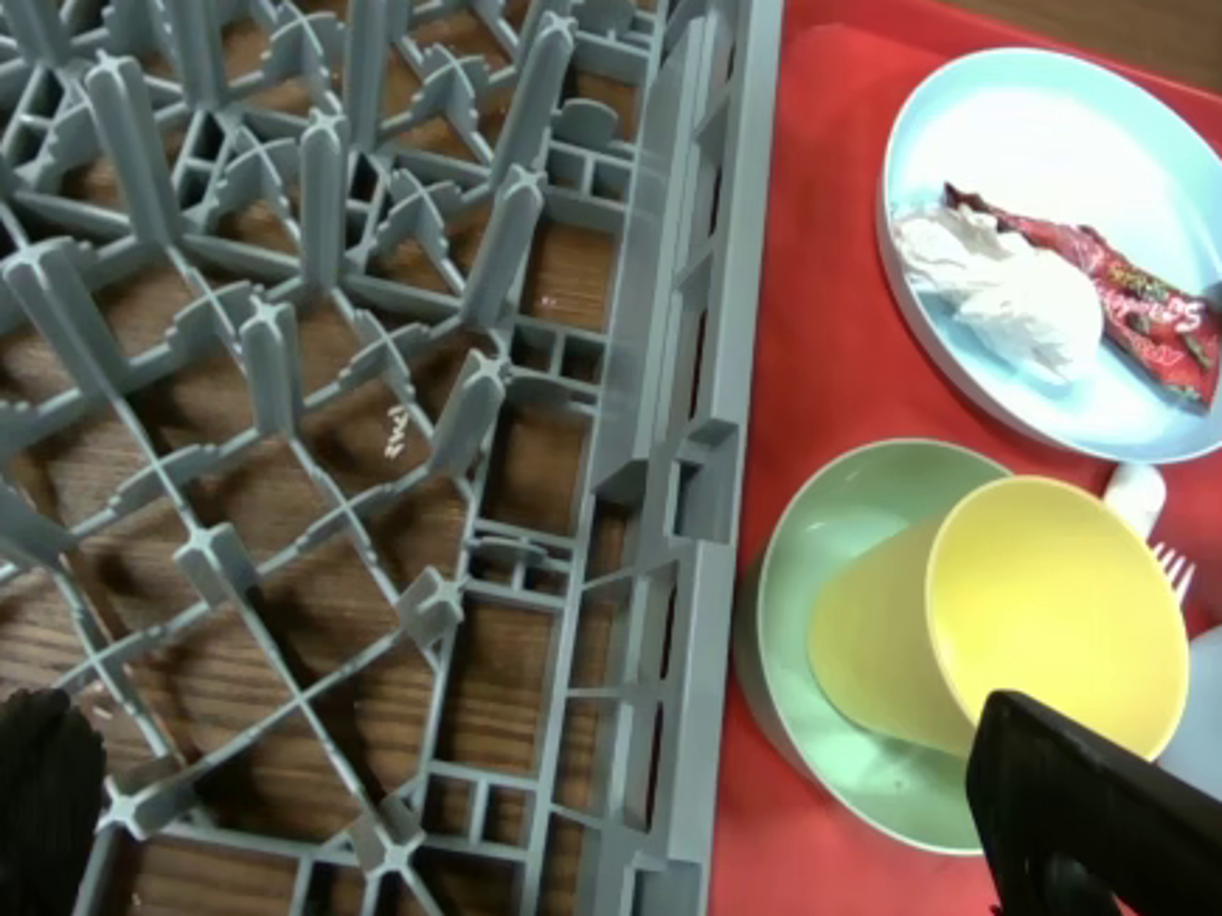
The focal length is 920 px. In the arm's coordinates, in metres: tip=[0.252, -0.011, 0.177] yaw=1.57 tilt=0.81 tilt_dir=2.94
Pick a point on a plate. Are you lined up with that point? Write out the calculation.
Plate: pixel (1029, 127)
Going straight down, the gripper lands at: (399, 734)
Gap right in the image ≈ 0.258 m
Gap up in the image ≈ 0.250 m
Image right, in the arm's axes = (cos(yaw), sin(yaw)) = (cos(1.57), sin(1.57)) = (0.001, 1.000)
Image up, in the arm's axes = (-sin(yaw), cos(yaw)) = (-1.000, 0.001)
Move = gap right · image right + gap up · image up = 0.258 · (0.001, 1.000) + 0.250 · (-1.000, 0.001) = (-0.250, 0.258) m
Goal = tip + move = (0.252, -0.011) + (-0.250, 0.258) = (0.002, 0.247) m
Length of the move = √((-0.250)² + 0.258²) = 0.359 m
Lined up (within 0.02 m)? 0.359 ≥ 0.02, so no
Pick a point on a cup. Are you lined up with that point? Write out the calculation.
Cup: pixel (1012, 597)
Going straight down, the gripper lands at: (399, 734)
Gap right in the image ≈ 0.177 m
Gap up in the image ≈ 0.040 m
Image right, in the arm's axes = (cos(yaw), sin(yaw)) = (cos(1.57), sin(1.57)) = (0.001, 1.000)
Image up, in the arm's axes = (-sin(yaw), cos(yaw)) = (-1.000, 0.001)
Move = gap right · image right + gap up · image up = 0.177 · (0.001, 1.000) + 0.040 · (-1.000, 0.001) = (-0.040, 0.177) m
Goal = tip + move = (0.252, -0.011) + (-0.040, 0.177) = (0.212, 0.166) m
Length of the move = √((-0.040)² + 0.177²) = 0.181 m
Lined up (within 0.02 m)? 0.181 ≥ 0.02, so no
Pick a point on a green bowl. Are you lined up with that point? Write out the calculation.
Green bowl: pixel (891, 484)
Going straight down, the gripper lands at: (399, 734)
Gap right in the image ≈ 0.157 m
Gap up in the image ≈ 0.080 m
Image right, in the arm's axes = (cos(yaw), sin(yaw)) = (cos(1.57), sin(1.57)) = (0.001, 1.000)
Image up, in the arm's axes = (-sin(yaw), cos(yaw)) = (-1.000, 0.001)
Move = gap right · image right + gap up · image up = 0.157 · (0.001, 1.000) + 0.080 · (-1.000, 0.001) = (-0.080, 0.157) m
Goal = tip + move = (0.252, -0.011) + (-0.080, 0.157) = (0.172, 0.146) m
Length of the move = √((-0.080)² + 0.157²) = 0.176 m
Lined up (within 0.02 m)? 0.176 ≥ 0.02, so no
